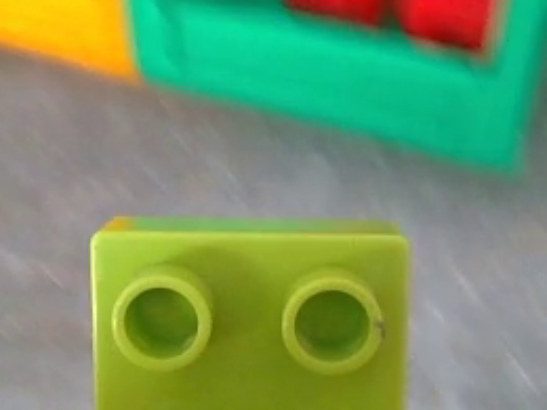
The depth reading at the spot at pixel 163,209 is 284 mm.
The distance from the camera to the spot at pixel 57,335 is 286 mm.
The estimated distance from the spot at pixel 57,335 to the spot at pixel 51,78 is 99 mm.
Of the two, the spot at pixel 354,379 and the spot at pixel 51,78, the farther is the spot at pixel 51,78.
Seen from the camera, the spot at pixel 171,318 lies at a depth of 82 mm.
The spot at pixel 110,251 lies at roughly 82 mm from the camera.
